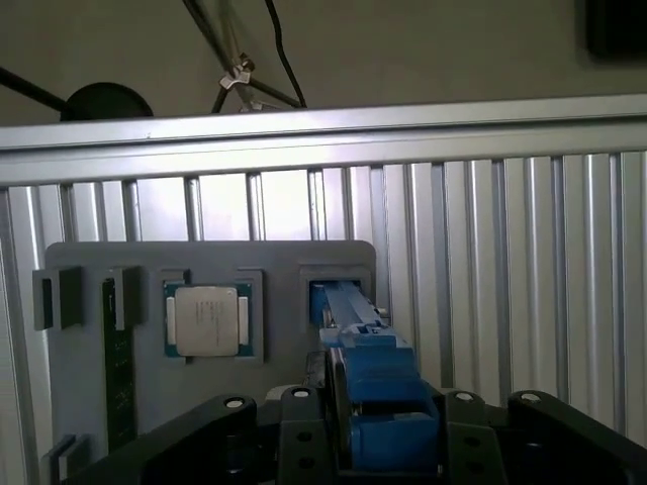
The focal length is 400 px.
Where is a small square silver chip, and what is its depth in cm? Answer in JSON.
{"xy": [205, 308], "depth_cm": 23.5}
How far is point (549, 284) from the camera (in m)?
0.27
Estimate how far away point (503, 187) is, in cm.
26.4
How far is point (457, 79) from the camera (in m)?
1.06
